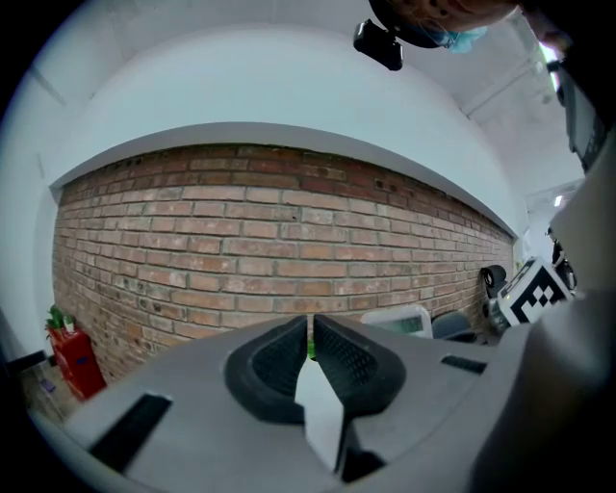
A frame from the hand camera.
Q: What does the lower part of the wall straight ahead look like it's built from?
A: Reddish-brown bricks
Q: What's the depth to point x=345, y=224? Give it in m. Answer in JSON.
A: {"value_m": 0.491}
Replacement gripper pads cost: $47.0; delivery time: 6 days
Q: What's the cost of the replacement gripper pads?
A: The replacement gripper pads cost $47.0.
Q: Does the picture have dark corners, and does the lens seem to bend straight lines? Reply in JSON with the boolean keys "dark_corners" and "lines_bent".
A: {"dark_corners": true, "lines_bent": true}
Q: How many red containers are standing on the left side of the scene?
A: There is one red container on the left.
